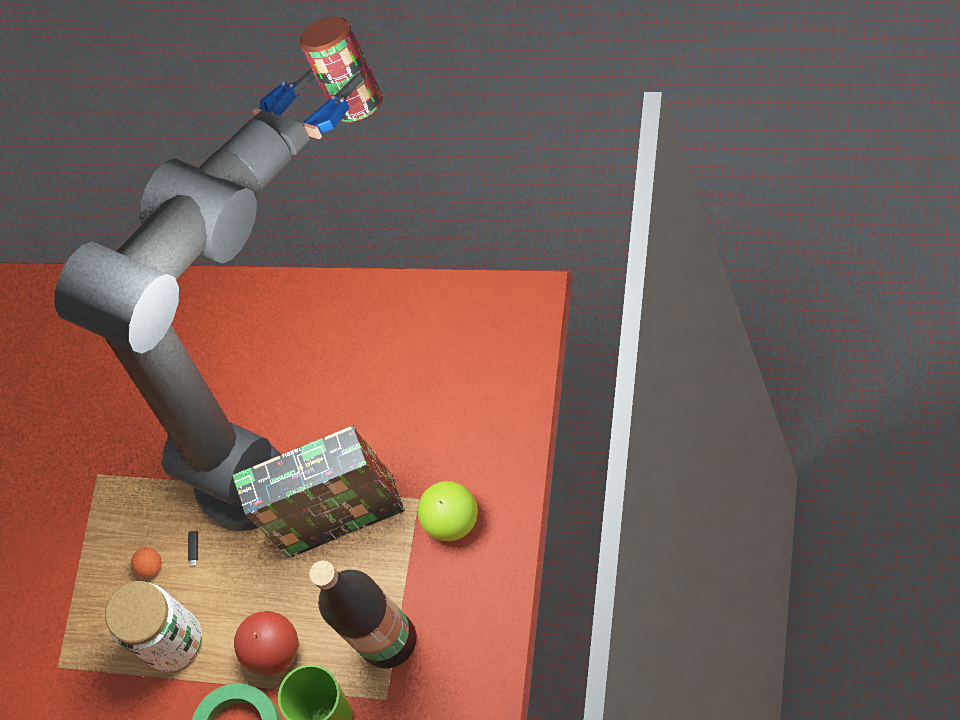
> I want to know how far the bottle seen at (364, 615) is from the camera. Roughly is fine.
Looking through the camera, the bottle seen at (364, 615) is about 3.1 metres away.
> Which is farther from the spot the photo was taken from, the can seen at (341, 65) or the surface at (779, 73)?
Checking the can seen at (341, 65) against the surface at (779, 73), the farther from the camera turns out to be the surface at (779, 73).
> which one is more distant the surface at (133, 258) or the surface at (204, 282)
Between the surface at (133, 258) and the surface at (204, 282), the greater distance from the camera belongs to the surface at (204, 282).
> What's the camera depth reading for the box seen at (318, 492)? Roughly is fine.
The box seen at (318, 492) lies at roughly 3.2 metres from the camera.
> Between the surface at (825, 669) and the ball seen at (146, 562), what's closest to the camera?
Comparing the surface at (825, 669) and the ball seen at (146, 562), the smaller distance from the camera belongs to the ball seen at (146, 562).
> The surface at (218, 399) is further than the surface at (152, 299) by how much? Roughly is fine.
Along the viewing axis, the surface at (218, 399) lies beyond the surface at (152, 299) by 0.6 metres.
